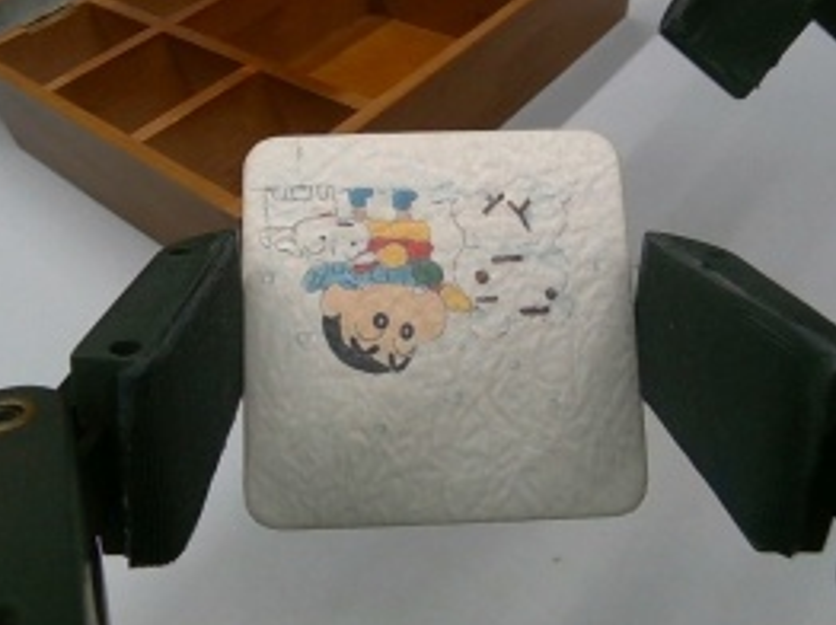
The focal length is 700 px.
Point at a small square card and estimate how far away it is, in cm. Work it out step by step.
Pixel: (445, 393)
Endpoints: (438, 136), (446, 522)
Size in pixels = sqrt((446 - 438)^2 + (522 - 136)^2) = 386 px
Physical size ≈ 5.3 cm
Distance = focal length * physical size / size in pixels = 700 * 5.3 / 386 = 9.6 cm
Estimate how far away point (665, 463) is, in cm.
19.6
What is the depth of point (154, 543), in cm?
6.7
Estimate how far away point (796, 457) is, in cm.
6.6
